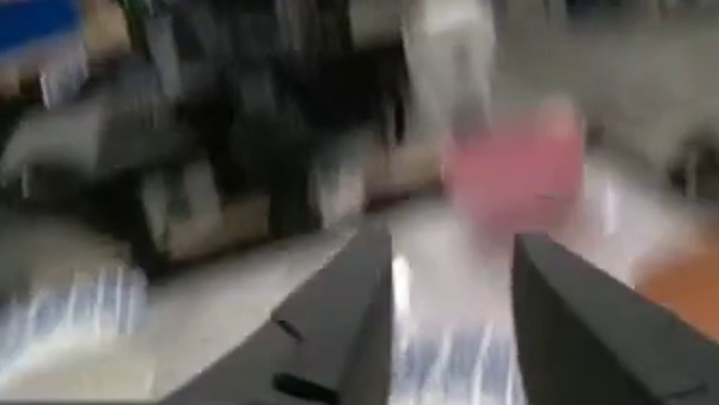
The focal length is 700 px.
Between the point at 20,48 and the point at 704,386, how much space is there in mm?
1854

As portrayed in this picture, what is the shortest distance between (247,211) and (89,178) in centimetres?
23.3

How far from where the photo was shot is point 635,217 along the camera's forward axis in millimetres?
654

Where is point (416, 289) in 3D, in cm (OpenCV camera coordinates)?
(5.1, 7.5, 62.7)

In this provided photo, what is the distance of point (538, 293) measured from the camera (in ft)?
0.289

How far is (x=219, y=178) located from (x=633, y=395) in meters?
0.785

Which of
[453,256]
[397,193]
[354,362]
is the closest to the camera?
[354,362]

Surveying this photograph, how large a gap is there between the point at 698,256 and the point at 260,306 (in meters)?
0.371

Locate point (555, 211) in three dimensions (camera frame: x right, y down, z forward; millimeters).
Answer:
(196, 8, 704)

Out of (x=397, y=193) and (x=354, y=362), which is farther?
(x=397, y=193)

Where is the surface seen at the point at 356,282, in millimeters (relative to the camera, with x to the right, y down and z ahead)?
(0, 9, 86)

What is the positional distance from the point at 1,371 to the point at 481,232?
17.15 inches

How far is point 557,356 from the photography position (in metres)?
0.083

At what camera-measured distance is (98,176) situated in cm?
92.2

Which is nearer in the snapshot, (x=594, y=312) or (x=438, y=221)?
(x=594, y=312)

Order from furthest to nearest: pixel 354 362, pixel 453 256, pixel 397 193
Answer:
pixel 397 193 > pixel 453 256 > pixel 354 362

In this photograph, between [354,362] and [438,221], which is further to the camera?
[438,221]

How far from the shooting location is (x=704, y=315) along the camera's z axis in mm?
479

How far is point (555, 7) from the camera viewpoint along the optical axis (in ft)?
13.259

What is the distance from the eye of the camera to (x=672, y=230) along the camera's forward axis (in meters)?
0.620

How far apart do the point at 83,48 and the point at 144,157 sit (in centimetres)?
92.7

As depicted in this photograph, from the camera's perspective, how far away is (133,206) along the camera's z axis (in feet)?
3.023

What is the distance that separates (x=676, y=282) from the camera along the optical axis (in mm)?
489
